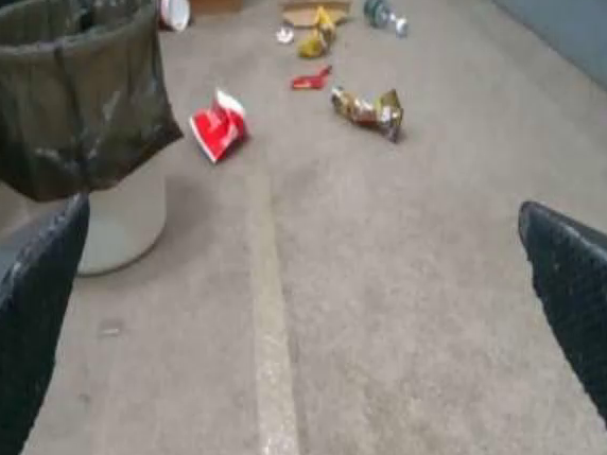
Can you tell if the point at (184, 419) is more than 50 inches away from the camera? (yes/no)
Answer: no
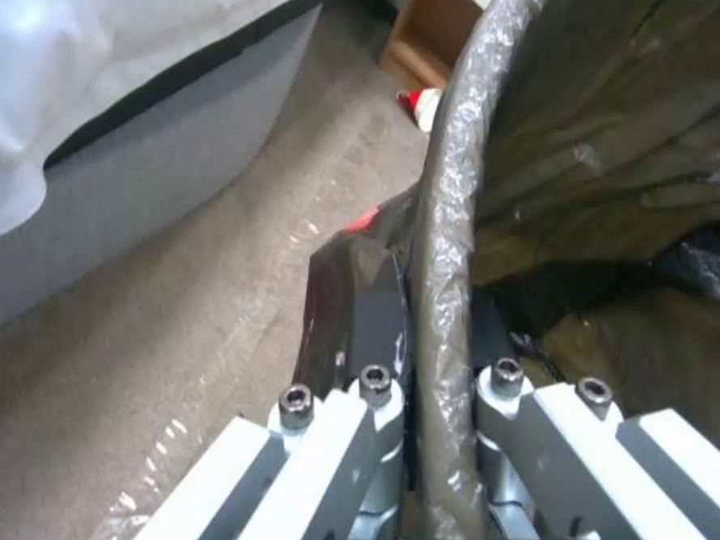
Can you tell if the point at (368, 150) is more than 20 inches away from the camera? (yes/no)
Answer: yes
